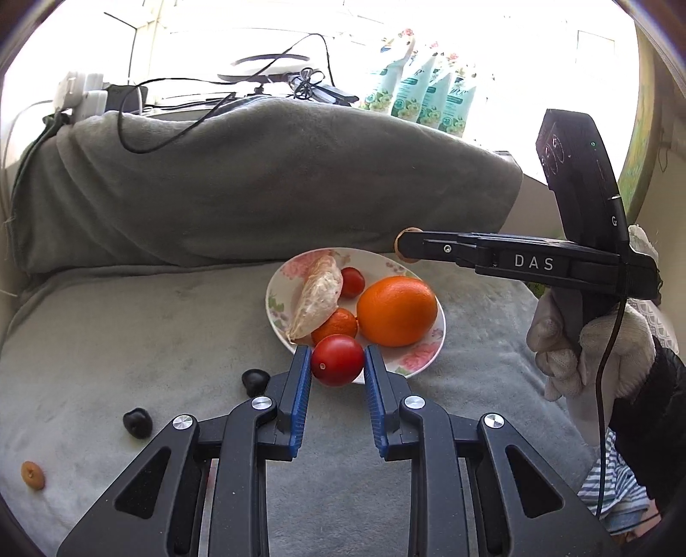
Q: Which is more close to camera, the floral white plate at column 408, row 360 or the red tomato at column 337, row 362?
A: the red tomato
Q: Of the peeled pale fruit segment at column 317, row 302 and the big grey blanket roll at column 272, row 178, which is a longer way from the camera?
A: the big grey blanket roll
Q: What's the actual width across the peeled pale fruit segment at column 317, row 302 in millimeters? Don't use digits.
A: thirty-one millimetres
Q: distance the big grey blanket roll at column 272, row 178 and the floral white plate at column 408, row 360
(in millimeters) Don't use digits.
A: two hundred twenty millimetres
